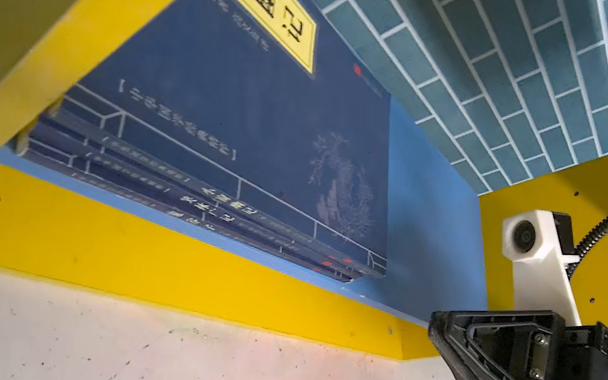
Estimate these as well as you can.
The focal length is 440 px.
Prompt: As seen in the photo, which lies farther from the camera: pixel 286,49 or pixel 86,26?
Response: Pixel 286,49.

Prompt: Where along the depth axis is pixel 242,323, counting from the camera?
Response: Approximately 403 millimeters.

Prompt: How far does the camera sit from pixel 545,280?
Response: Approximately 262 millimeters.

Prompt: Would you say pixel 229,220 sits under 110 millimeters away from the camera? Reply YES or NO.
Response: NO.

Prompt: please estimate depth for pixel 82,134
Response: Approximately 179 millimeters.

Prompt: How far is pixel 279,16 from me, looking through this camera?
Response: Approximately 258 millimeters.

